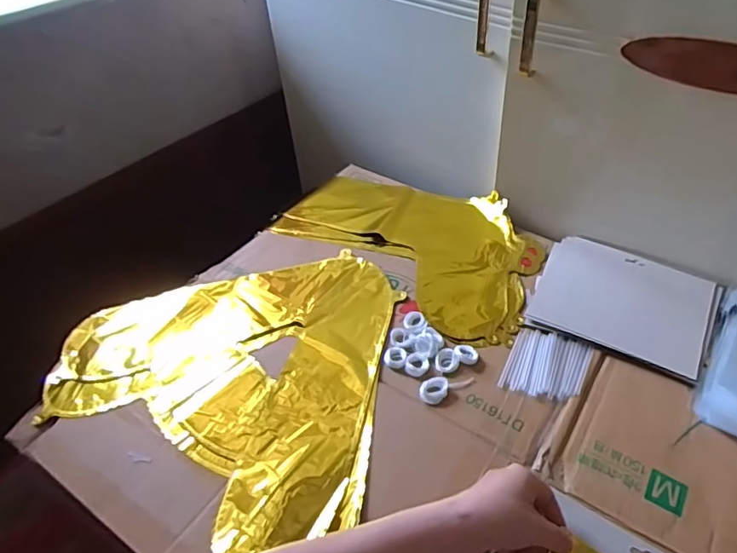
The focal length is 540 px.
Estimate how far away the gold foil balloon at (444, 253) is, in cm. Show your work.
Endpoints: (300, 200), (516, 333)
Physical span ≈ 35.5 cm
Span in the image = √((516 − 300)² + (333 − 200)²) = 254 px
Depth = focal length × physical span ÷ span in the image = 540 × 35.5 ÷ 254 = 75.5 cm
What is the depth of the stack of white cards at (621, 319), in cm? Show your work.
Endpoints: (537, 277), (706, 339)
Physical span ≈ 22.2 cm
Span in the image = √((706 − 537)² + (339 − 277)²) = 180 px
Depth = focal length × physical span ÷ span in the image = 540 × 22.2 ÷ 180 = 66.6 cm
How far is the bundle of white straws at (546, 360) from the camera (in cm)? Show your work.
Endpoints: (508, 353), (585, 379)
Physical span ≈ 8.9 cm
Span in the image = √((585 − 508)² + (379 − 353)²) = 81 px
Depth = focal length × physical span ÷ span in the image = 540 × 8.9 ÷ 81 = 59.3 cm
